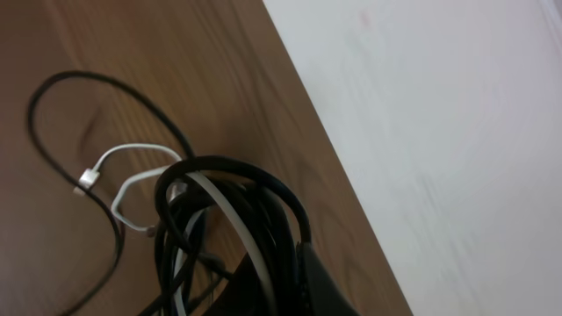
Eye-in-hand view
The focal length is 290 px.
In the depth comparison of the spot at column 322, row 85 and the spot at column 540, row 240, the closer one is the spot at column 540, row 240.
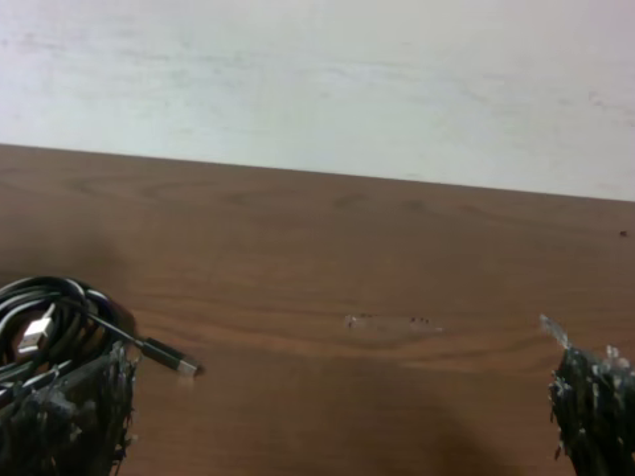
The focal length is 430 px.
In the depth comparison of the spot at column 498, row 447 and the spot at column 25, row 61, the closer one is the spot at column 498, row 447.
